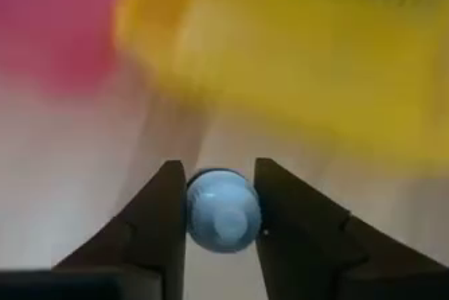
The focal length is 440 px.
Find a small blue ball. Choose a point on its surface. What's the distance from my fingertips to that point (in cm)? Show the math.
Where the fingertips would meet: pixel (223, 178), depth ≈ 11.0 cm
Small blue ball: pixel (222, 191), depth ≈ 8.8 cm
Forward = object depth - fingertip depth = 8.8 - 11.0 = -2.2 cm
Right of the fingertips ≈ -0.2 cm
Down from the fingertips ≈ -0.1 cm
Straight-line distance = √(forward² + right² + down²) = √((-2.2)² + (-0.2)² + (-0.1)²) = 2.2 cm
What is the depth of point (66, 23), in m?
0.222
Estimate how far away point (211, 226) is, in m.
0.085
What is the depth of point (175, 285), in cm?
8.1
